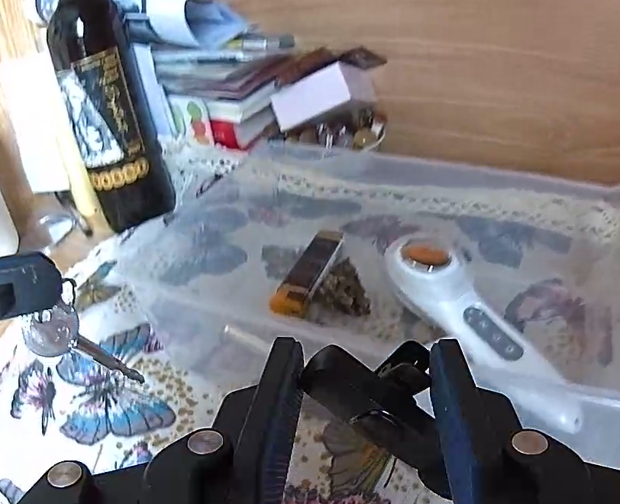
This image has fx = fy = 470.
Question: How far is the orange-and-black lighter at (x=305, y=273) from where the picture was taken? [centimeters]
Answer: From the viewpoint of this photo, the orange-and-black lighter at (x=305, y=273) is 30.7 cm away.

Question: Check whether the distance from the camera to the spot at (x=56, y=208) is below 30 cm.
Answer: no

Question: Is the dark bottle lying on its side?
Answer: No, the dark bottle is standing upright.

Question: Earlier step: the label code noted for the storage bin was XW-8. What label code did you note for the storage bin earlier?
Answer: XW-8

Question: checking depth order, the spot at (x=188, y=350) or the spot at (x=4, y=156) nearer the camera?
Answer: In the comparison between the spot at (x=188, y=350) and the spot at (x=4, y=156), the closer to the camera is the spot at (x=188, y=350).

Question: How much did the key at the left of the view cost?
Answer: I can't tell what the key cost from the photo.

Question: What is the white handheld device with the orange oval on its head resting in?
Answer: It is resting in the clear plastic bin.

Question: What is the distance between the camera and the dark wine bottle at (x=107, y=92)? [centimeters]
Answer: Along the camera's viewing axis, the dark wine bottle at (x=107, y=92) is 33.6 cm out.

